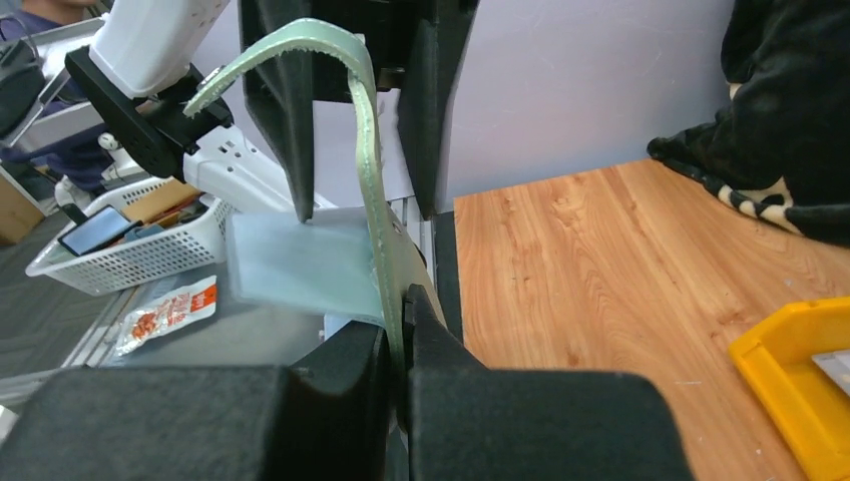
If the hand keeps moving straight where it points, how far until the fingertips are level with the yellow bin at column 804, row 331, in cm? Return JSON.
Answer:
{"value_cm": 9.3}
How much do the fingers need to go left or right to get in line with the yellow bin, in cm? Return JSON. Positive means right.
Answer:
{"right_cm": 33.0}
